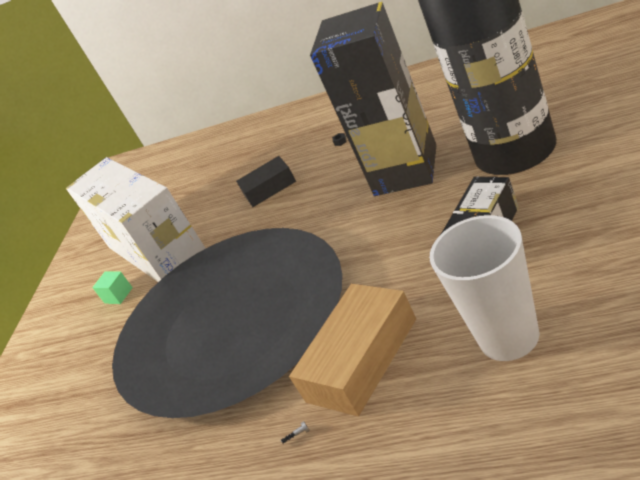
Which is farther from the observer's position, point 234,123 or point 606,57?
point 234,123

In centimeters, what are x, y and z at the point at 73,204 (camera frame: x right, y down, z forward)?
(-86.7, -12.5, 290.5)

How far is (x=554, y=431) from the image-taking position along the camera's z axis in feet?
1.969

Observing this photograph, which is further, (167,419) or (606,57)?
(606,57)

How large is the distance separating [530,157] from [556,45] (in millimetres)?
238

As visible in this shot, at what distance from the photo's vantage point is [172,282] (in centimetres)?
91.6

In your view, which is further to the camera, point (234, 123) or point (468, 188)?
point (234, 123)

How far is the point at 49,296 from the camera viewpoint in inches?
40.42

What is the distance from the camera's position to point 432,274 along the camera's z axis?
0.779 metres

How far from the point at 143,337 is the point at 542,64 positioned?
0.558 meters

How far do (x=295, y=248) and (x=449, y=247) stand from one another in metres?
0.256

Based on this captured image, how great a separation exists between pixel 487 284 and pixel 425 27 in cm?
69.6

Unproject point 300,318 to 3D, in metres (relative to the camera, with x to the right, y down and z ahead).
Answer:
(-0.019, 0.076, 0.794)

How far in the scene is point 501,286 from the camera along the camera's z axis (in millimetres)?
606

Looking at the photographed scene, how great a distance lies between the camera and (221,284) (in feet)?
2.934

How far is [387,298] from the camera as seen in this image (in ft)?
2.371

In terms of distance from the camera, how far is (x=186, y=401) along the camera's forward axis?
76.1 cm
